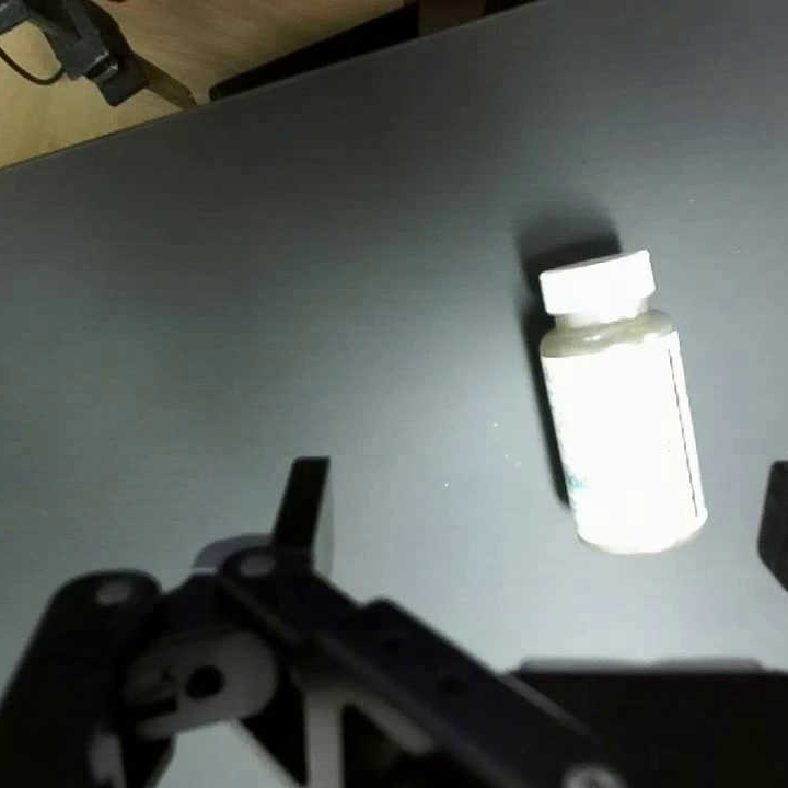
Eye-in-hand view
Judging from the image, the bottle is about 110 mm long.
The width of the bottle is 49 mm.
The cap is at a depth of 293 mm.
